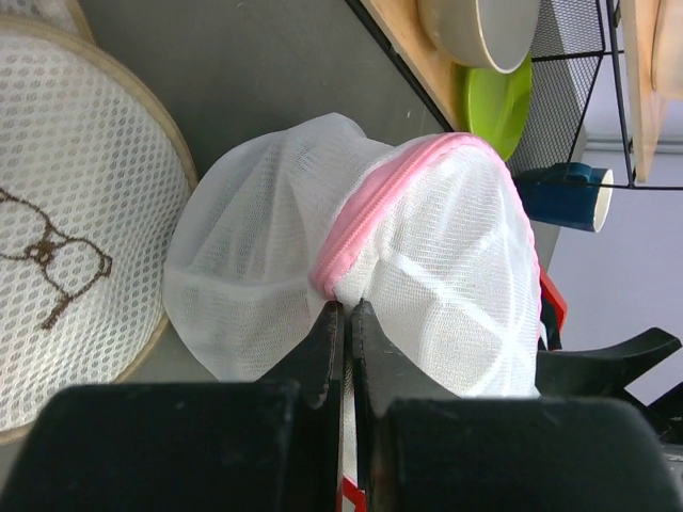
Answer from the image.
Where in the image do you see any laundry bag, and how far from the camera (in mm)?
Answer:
(x=448, y=246), 142 mm
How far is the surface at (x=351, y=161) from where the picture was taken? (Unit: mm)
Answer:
138 mm
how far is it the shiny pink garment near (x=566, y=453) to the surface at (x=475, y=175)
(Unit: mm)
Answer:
not in frame
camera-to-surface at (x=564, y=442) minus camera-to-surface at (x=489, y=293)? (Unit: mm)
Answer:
-121 mm
